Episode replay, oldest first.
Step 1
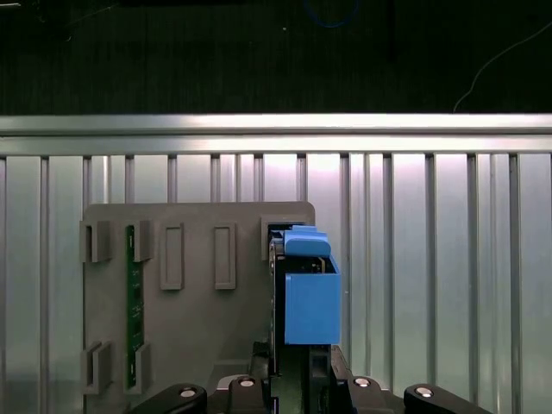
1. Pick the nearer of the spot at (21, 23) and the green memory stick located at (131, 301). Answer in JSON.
{"value": "green memory stick located at (131, 301)"}
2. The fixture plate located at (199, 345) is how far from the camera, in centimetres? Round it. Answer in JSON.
{"value_cm": 30}
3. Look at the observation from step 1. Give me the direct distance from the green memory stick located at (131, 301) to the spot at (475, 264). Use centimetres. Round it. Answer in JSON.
{"value_cm": 31}
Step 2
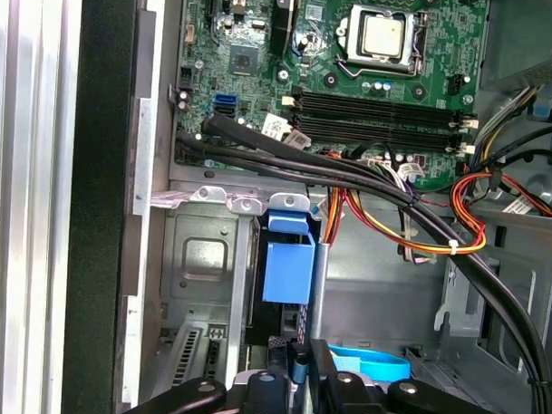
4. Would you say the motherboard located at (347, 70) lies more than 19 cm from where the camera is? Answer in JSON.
{"value": true}
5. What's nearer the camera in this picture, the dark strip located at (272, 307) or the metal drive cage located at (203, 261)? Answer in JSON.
{"value": "dark strip"}
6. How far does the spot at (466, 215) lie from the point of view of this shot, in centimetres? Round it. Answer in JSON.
{"value_cm": 26}
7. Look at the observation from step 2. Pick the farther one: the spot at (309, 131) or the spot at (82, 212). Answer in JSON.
{"value": "spot at (309, 131)"}
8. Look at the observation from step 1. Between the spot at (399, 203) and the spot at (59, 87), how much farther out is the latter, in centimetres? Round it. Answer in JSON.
{"value_cm": 79}
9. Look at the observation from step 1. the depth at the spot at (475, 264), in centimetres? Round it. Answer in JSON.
{"value_cm": 32}
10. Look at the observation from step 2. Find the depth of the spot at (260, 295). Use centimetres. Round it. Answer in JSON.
{"value_cm": 16}
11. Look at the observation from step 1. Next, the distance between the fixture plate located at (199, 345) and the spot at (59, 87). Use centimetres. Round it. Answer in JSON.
{"value_cm": 116}
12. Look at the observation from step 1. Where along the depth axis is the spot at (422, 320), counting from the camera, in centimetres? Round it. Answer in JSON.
{"value_cm": 32}
